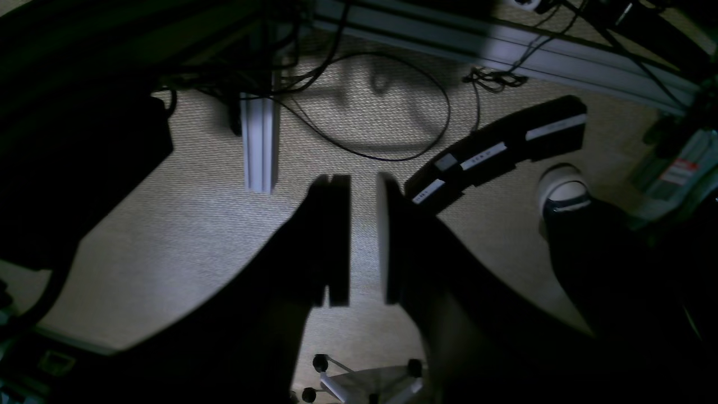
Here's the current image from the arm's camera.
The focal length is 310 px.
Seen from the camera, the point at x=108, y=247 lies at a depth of 1.008 m.
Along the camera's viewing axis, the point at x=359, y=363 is 1.416 m out.
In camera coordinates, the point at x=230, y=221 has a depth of 0.919 m.
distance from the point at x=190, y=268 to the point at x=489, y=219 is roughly 0.979 m
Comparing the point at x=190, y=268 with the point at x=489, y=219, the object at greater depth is the point at x=190, y=268.
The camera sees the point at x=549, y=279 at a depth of 0.986 m.
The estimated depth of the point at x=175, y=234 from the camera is 0.960 m.
